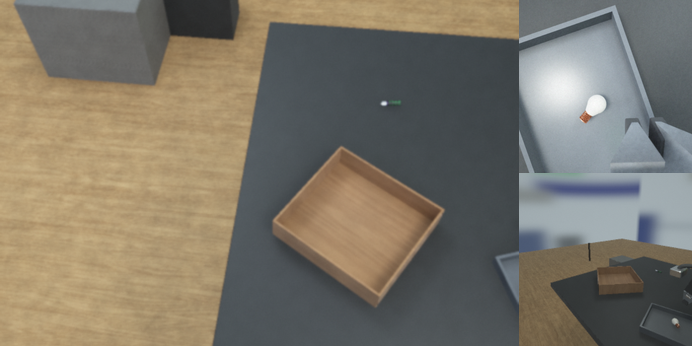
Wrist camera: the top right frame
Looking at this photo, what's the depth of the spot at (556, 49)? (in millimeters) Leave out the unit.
186
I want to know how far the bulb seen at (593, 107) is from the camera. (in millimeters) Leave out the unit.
164
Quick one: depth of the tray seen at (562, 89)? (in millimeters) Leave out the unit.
186
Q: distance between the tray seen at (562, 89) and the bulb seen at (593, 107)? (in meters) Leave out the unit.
0.051
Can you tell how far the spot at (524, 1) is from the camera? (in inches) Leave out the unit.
7.4
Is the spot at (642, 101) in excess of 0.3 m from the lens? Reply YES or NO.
NO
